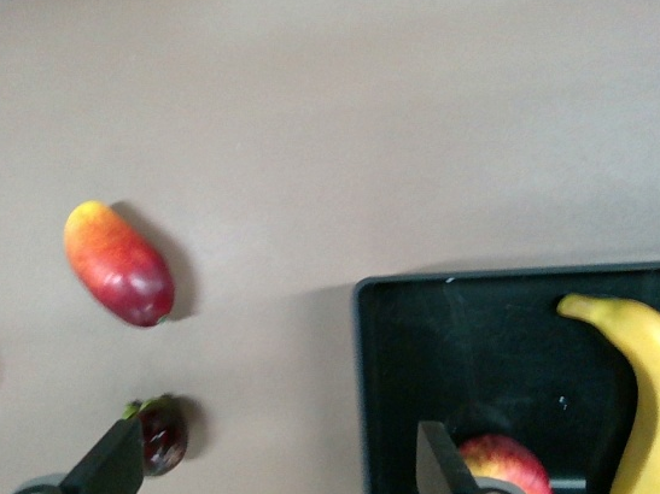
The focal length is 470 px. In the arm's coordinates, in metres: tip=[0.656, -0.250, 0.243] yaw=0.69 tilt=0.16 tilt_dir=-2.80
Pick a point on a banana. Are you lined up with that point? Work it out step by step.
Banana: at (652, 477)
Going straight down, the gripper lands at: (339, 330)
Gap right in the picture ~ 0.230 m
Gap up in the picture ~ -0.102 m
Picture right, in the arm's axes = (cos(yaw), sin(yaw)) = (cos(0.69), sin(0.69)) = (0.771, 0.637)
Picture up, in the arm's axes = (-sin(yaw), cos(yaw)) = (-0.637, 0.771)
Move = gap right * picture right + gap up * picture up = 0.230 * (0.771, 0.637) + (-0.102) * (-0.637, 0.771) = (0.242, 0.068) m
New position = tip + move = (0.656, -0.250) + (0.242, 0.068) = (0.898, -0.182) m
Length of the move = sqrt(0.242**2 + 0.068**2) = 0.251 m
Lined up (within 0.02 m)? 0.251 >= 0.02, so no
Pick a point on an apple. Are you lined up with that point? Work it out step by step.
Apple: at (500, 457)
Going straight down, the gripper lands at: (339, 330)
Gap right in the picture ~ 0.120 m
Gap up in the picture ~ -0.084 m
Picture right, in the arm's axes = (cos(yaw), sin(yaw)) = (cos(0.69), sin(0.69)) = (0.771, 0.637)
Picture up, in the arm's axes = (-sin(yaw), cos(yaw)) = (-0.637, 0.771)
Move = gap right * picture right + gap up * picture up = 0.120 * (0.771, 0.637) + (-0.084) * (-0.637, 0.771) = (0.146, 0.012) m
New position = tip + move = (0.656, -0.250) + (0.146, 0.012) = (0.802, -0.238) m
Length of the move = sqrt(0.146**2 + 0.012**2) = 0.146 m
Lined up (within 0.02 m)? 0.146 >= 0.02, so no
